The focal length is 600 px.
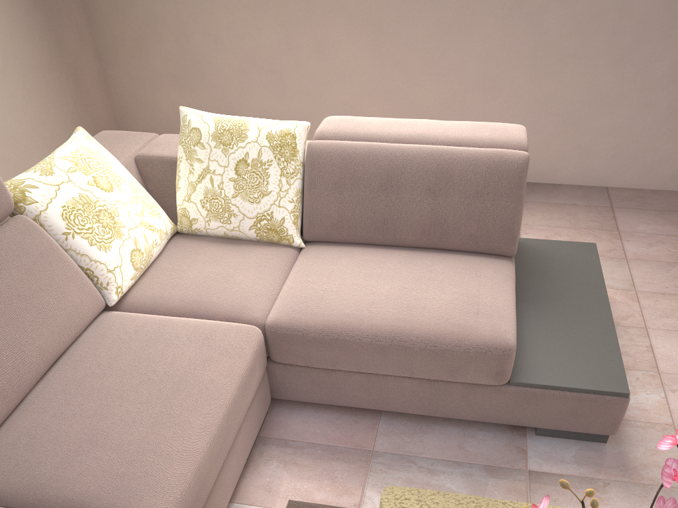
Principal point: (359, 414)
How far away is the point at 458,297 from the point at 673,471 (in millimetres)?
1210

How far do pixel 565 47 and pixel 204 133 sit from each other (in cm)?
206

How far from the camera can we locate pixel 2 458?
4.76ft

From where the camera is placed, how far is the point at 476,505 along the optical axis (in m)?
1.81

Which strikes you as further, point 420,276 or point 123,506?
point 420,276

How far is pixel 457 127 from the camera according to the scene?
2208 mm

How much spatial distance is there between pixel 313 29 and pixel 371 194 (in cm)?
172

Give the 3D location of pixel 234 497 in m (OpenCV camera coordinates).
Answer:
(-0.38, 0.26, 1.85)

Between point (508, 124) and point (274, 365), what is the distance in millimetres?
1263

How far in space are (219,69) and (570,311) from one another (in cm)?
259

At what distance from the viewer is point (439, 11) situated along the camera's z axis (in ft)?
10.1

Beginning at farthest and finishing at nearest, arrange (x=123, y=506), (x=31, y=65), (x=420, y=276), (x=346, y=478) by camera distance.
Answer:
(x=31, y=65) > (x=420, y=276) > (x=346, y=478) > (x=123, y=506)

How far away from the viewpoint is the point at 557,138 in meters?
3.38

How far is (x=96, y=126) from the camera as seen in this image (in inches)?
141

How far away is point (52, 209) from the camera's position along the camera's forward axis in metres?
1.80

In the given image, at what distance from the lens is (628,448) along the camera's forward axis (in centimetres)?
199

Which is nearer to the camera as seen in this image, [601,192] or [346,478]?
[346,478]

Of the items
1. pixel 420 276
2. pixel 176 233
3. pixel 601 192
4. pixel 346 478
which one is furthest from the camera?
pixel 601 192

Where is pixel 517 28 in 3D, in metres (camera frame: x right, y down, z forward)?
(0.81, -1.97, 3.06)

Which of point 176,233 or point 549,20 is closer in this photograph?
point 176,233

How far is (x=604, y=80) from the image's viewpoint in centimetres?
315

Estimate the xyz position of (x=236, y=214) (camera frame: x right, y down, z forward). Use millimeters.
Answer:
(-446, -723, 2172)

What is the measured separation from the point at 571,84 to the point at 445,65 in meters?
0.68
